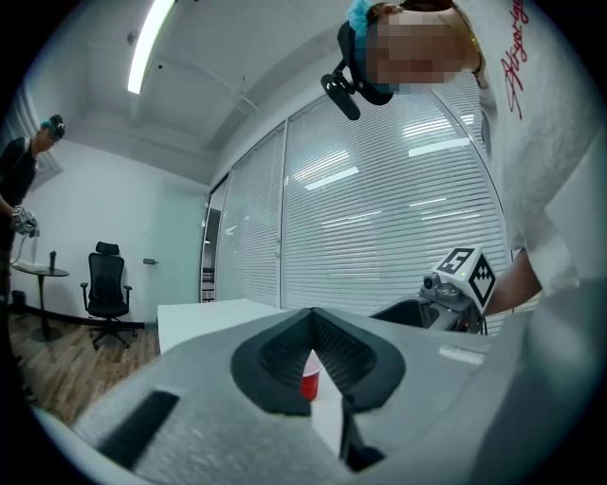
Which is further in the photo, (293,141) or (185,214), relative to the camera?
(185,214)

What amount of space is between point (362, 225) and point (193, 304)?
1102 mm

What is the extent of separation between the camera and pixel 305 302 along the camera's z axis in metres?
0.737

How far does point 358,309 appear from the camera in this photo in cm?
57.9

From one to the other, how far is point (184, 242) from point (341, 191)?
2600 millimetres

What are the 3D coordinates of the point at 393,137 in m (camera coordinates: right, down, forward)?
(0.432, -0.539, 0.577)

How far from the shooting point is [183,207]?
1954 millimetres

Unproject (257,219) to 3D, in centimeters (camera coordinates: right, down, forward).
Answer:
(-43.0, -18.3, 112.0)

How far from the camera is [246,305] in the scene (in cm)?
85.1

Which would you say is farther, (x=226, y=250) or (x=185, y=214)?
(x=185, y=214)

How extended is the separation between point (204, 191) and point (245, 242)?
2055 millimetres

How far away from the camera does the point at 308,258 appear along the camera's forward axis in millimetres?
774

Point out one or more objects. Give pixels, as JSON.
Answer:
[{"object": "red cup", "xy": [310, 385]}]

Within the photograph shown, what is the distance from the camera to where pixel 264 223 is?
1.050 meters

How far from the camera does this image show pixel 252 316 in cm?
66.0

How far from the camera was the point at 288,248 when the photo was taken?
0.863 meters

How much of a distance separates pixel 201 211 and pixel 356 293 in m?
2.848

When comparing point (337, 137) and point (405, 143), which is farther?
point (337, 137)
